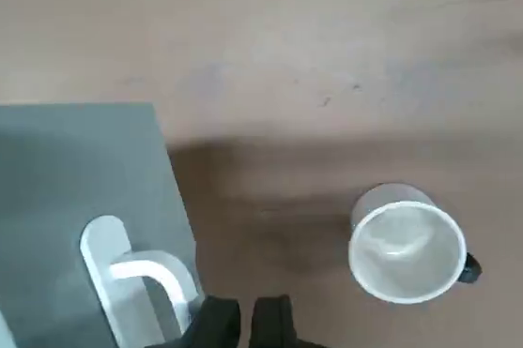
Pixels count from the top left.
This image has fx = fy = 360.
- Find the distance between the white cup and the camera. Answer in mm. No need to be exact. Spell it out. It may not be in the frame, in which case answer "NOT_FOUND".
- three hundred ninety millimetres
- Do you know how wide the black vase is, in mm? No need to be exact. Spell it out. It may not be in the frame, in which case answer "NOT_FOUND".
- NOT_FOUND
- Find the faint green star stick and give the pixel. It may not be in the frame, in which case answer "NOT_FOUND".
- NOT_FOUND
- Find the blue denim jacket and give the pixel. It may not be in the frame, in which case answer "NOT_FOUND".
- NOT_FOUND
